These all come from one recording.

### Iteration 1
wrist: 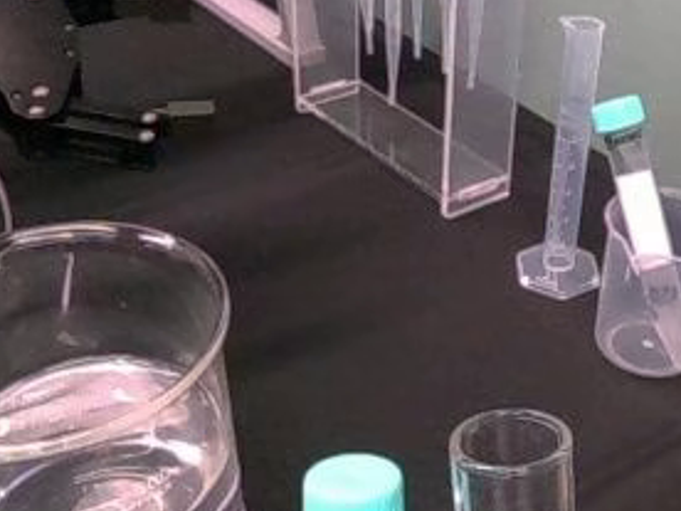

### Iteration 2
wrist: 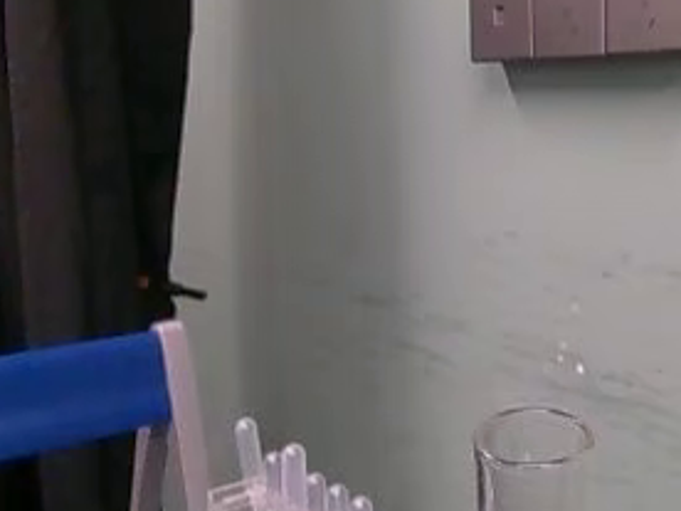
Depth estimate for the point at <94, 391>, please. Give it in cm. 73 cm
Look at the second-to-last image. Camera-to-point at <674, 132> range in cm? 87 cm
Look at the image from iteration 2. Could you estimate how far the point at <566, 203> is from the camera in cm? 89 cm
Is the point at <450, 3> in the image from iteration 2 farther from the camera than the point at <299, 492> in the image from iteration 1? yep
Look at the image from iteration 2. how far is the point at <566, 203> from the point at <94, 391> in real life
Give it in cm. 44 cm
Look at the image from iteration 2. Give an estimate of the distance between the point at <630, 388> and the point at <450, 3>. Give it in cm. 44 cm
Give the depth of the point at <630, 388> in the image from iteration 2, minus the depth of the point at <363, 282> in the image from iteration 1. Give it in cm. 37 cm
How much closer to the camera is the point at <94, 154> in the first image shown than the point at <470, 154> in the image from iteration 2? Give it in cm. 59 cm
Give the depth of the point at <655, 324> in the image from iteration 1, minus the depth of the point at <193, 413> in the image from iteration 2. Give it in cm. -37 cm
